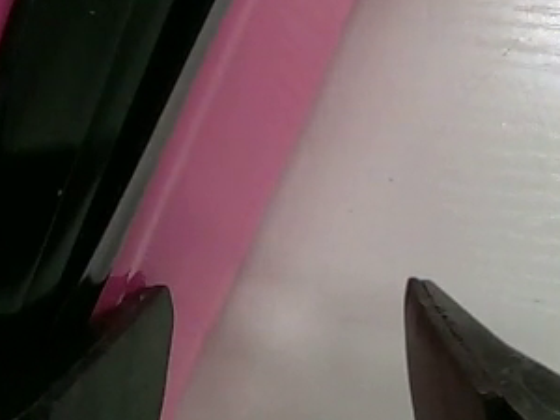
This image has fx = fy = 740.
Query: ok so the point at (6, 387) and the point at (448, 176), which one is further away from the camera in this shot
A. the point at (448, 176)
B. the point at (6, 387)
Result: A
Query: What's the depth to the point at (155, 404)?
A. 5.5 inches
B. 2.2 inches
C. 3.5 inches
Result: A
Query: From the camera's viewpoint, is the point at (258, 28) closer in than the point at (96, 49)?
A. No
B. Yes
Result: A
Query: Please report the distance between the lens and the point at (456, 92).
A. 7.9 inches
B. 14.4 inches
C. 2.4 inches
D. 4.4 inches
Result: A
